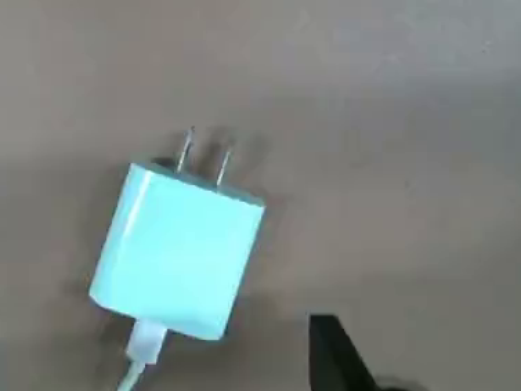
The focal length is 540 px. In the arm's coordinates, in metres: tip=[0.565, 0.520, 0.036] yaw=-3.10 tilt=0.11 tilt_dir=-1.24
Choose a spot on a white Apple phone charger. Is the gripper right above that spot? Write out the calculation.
White Apple phone charger: at (177, 252)
Where the gripper would land: (156, 319)
Error right in the image ~ 0.006 m
Error up in the image ~ 0.020 m
Image right, in the arm's axes = (cos(yaw), sin(yaw)) = (cos(-3.10), sin(-3.10)) = (-0.999, -0.042)
Image up, in the arm's axes = (-sin(yaw), cos(yaw)) = (0.042, -0.999)
Move = error right * image right + error up * image up = 0.006 * (-0.999, -0.042) + 0.020 * (0.042, -0.999) = (-0.005, -0.020) m
Goal = tip + move = (0.565, 0.520) + (-0.005, -0.020) = (0.560, 0.500) m
Length of the move = sqrt((-0.005)**2 + (-0.020)**2) = 0.021 m
Lined up (within 0.02 m)? 0.021 >= 0.02, so no
